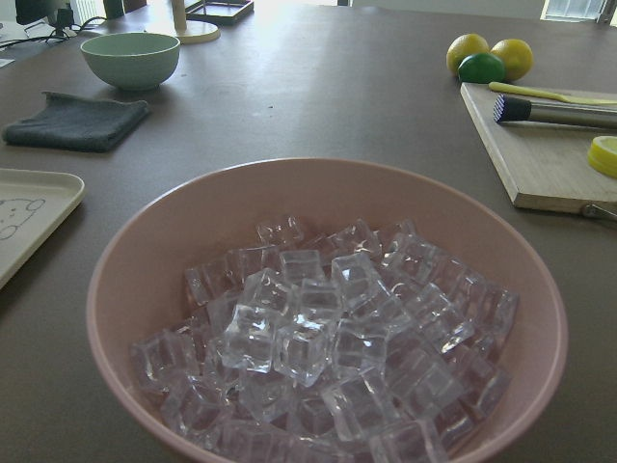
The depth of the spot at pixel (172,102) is 610 mm.
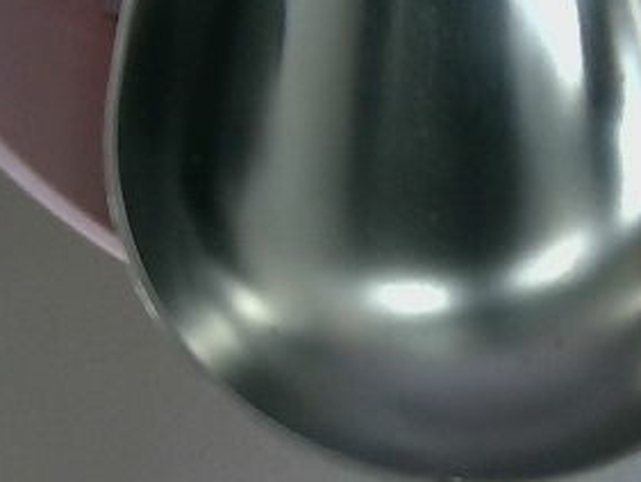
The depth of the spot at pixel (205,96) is 141 mm.
